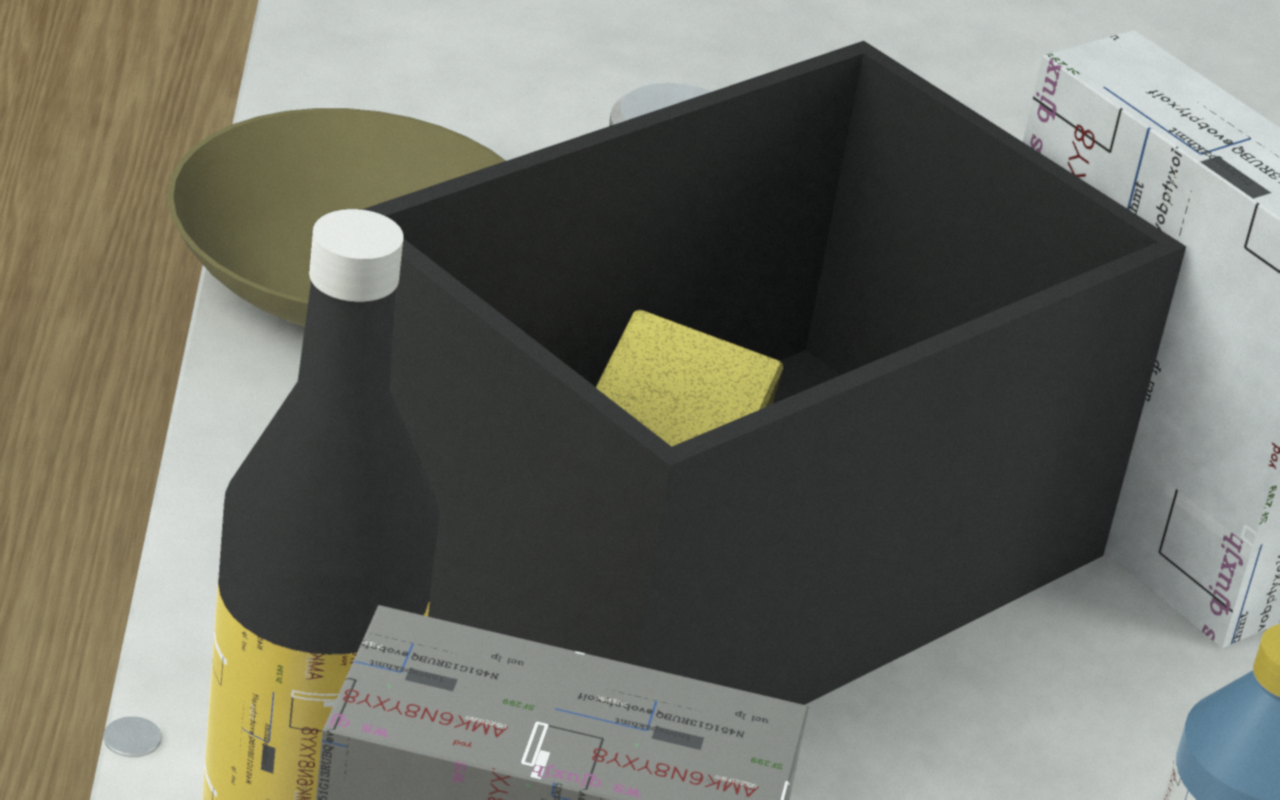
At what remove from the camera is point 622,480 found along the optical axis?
49.75 inches

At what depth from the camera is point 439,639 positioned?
3.472ft

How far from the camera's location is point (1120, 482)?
1488 mm

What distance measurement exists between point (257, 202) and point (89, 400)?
1.448 m

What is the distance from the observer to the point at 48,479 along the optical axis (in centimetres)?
294.3

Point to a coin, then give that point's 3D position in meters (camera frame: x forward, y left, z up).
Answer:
(132,737), at (1.326, 0.204, -0.136)

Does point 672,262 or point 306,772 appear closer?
point 306,772

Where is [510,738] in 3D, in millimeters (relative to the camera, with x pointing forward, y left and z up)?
(1024, 40, -105)

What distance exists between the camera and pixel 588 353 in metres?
1.496

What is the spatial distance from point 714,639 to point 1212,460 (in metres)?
0.259

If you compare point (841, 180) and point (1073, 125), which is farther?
point (841, 180)

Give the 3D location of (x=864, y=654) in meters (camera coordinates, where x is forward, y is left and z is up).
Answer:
(1.412, -0.096, -0.109)

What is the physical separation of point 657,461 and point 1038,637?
0.939ft

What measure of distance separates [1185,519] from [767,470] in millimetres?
265

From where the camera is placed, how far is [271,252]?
1621 millimetres

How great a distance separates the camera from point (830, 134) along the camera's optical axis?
5.035 ft

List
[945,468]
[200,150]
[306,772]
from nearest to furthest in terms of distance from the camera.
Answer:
[306,772] < [945,468] < [200,150]

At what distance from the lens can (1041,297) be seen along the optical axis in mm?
1368
